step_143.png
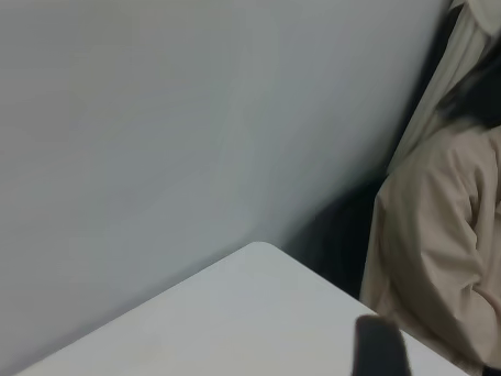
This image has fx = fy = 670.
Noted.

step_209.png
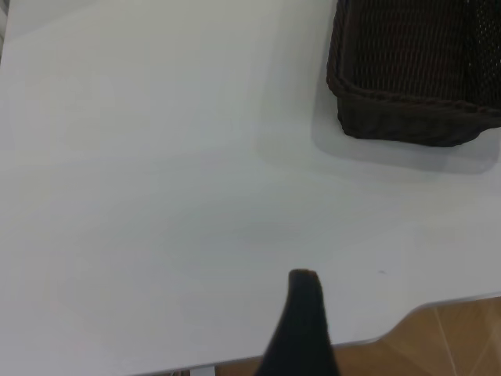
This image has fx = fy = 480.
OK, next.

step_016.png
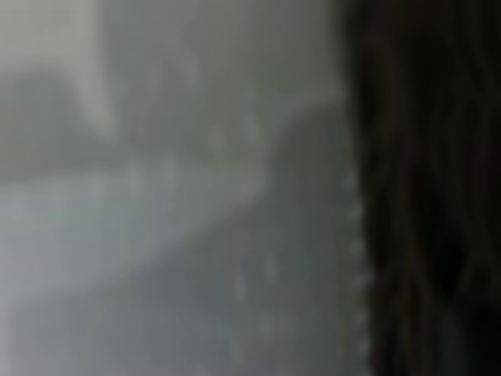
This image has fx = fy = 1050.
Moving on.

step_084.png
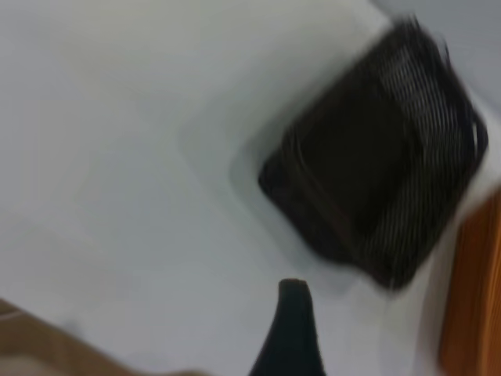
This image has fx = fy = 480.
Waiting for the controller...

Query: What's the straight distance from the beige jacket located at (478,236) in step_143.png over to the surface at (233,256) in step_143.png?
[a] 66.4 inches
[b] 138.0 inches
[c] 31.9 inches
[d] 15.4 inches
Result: [d]
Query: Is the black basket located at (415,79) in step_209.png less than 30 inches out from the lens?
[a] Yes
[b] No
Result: [a]
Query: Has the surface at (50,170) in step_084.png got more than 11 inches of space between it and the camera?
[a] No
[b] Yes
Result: [b]
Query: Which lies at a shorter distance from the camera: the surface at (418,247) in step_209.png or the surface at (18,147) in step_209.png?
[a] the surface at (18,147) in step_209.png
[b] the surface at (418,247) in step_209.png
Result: [b]
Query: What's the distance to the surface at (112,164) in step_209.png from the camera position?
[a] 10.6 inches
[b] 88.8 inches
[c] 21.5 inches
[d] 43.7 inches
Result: [c]
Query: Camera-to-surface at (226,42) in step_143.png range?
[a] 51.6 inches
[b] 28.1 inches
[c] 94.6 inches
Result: [b]
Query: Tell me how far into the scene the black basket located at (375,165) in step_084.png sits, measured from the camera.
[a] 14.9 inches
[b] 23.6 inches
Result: [b]
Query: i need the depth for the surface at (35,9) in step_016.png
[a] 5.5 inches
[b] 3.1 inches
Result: [a]
